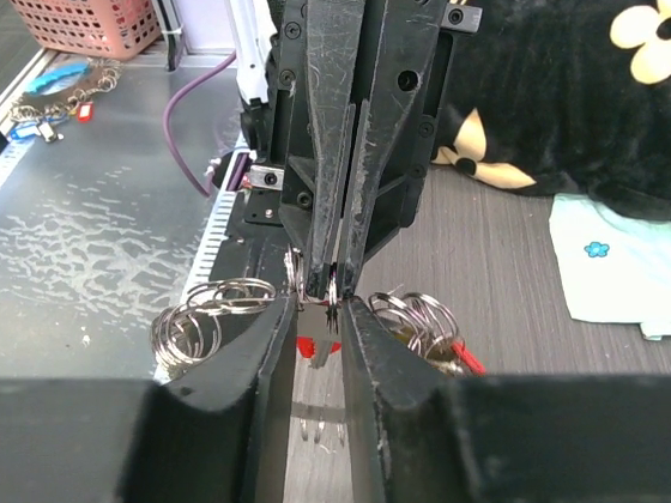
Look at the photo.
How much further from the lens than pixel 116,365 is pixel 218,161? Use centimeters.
18.1

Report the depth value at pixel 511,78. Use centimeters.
55.3

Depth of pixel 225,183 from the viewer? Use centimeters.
66.3

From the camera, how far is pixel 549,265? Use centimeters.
56.5

